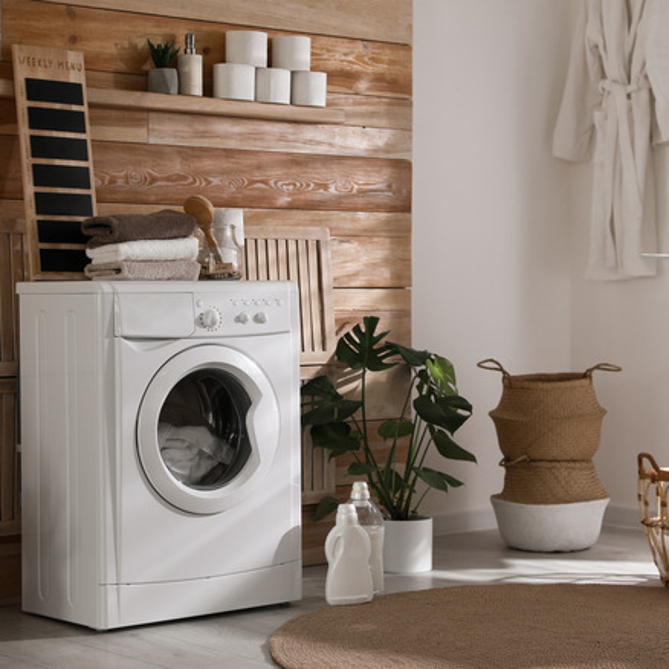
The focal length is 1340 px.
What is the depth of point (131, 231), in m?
3.236
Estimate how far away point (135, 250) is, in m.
3.223
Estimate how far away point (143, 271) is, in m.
3.234
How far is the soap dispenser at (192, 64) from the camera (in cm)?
372.1
